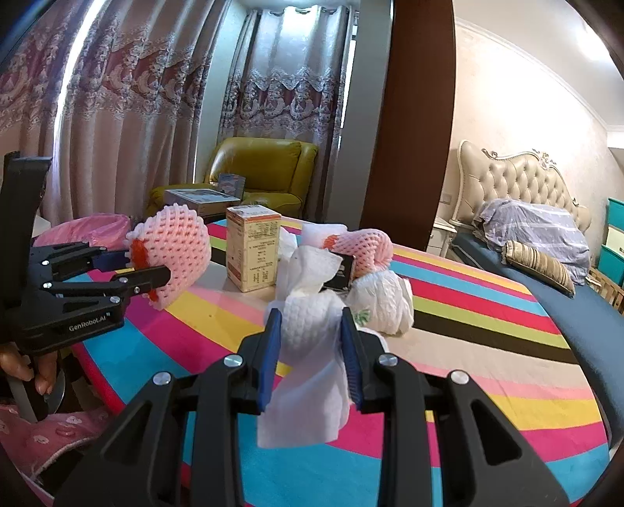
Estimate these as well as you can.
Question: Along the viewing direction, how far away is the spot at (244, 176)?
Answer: roughly 1.649 meters

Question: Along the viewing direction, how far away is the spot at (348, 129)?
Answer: roughly 1.503 meters

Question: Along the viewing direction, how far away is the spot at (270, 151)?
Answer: roughly 1.605 meters

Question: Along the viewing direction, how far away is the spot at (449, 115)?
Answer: roughly 0.650 meters

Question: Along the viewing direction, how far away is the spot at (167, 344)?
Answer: roughly 0.190 meters

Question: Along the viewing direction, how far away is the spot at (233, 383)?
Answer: roughly 0.068 meters

